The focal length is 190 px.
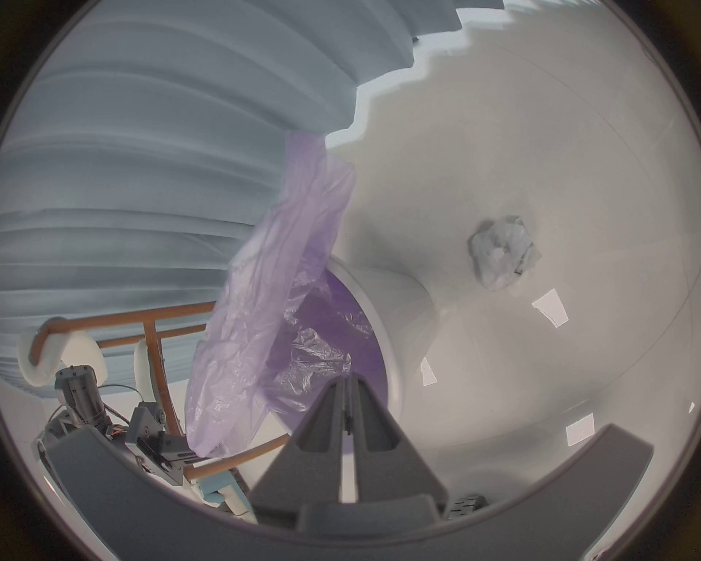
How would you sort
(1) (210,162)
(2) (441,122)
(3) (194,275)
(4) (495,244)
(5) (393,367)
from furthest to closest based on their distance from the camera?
(3) (194,275)
(1) (210,162)
(2) (441,122)
(4) (495,244)
(5) (393,367)

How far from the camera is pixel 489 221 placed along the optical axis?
24.7 centimetres

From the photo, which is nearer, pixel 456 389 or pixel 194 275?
pixel 456 389

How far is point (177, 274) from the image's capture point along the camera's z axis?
21.58 inches

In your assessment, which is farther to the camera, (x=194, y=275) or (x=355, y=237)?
(x=194, y=275)

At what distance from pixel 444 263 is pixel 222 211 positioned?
533 mm

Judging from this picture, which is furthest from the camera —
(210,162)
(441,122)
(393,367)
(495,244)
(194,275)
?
(194,275)

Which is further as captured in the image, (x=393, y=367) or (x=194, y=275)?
(x=194, y=275)

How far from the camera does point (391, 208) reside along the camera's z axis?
350 mm

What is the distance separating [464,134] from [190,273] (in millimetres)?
904

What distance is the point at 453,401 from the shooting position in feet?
0.928

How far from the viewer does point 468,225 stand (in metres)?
0.269

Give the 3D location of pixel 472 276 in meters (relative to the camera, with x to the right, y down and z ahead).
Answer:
(0.197, -0.007, 0.270)

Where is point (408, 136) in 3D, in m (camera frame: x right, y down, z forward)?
(0.117, -0.284, 0.308)

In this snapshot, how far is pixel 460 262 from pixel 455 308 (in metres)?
0.076

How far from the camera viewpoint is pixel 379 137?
1.133 ft

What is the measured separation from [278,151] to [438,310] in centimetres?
46.1

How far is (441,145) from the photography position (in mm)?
274

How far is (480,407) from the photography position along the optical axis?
25.2 centimetres

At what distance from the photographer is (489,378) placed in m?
0.248

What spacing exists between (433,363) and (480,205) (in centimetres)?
28.3

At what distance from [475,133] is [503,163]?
7.4cm

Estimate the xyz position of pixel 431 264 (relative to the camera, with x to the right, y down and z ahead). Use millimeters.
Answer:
(142, -28, 312)
